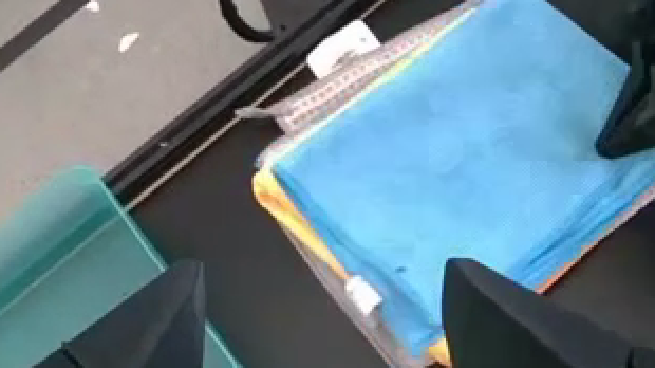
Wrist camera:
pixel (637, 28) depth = 31.9 centimetres
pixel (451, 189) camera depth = 39.9 centimetres
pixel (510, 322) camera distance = 8.5 centimetres
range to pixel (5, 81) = 169.3 centimetres
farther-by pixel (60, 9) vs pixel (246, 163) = 128.2 centimetres
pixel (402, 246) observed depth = 39.1 centimetres
